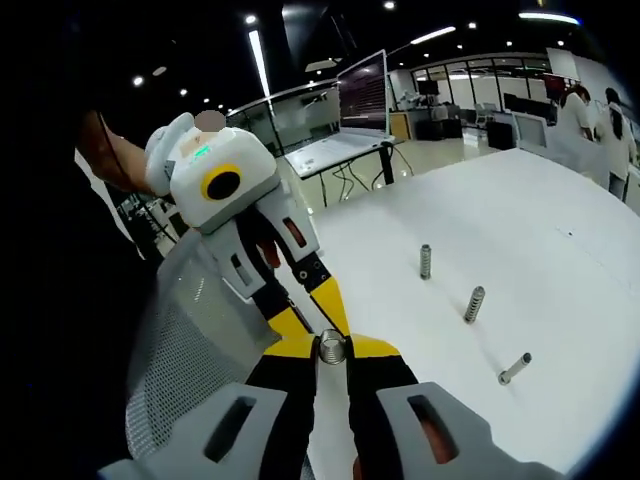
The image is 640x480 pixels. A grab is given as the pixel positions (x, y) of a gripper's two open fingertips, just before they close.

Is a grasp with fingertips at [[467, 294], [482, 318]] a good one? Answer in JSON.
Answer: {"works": true}

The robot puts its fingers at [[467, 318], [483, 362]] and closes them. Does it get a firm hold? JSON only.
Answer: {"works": false, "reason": "misses"}

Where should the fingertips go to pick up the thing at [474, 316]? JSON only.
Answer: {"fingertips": [[464, 303], [484, 309]]}

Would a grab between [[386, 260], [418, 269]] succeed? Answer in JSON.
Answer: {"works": false, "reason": "finger_hits_object"}

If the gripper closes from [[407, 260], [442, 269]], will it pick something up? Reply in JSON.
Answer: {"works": true}

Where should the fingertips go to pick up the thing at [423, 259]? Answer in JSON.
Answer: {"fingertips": [[411, 263], [439, 264]]}

